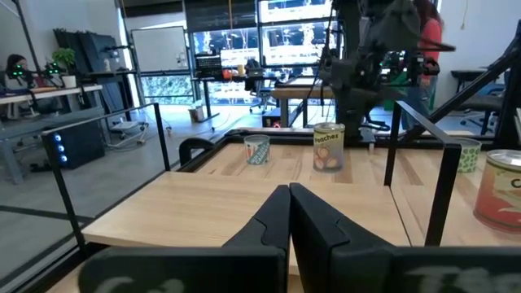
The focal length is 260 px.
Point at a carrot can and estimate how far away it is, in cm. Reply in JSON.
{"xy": [498, 203], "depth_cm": 36.7}
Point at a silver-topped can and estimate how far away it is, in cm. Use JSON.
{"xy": [328, 134], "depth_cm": 55.6}
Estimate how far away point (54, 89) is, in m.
2.917
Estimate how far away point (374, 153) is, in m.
0.682
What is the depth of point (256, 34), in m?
3.784
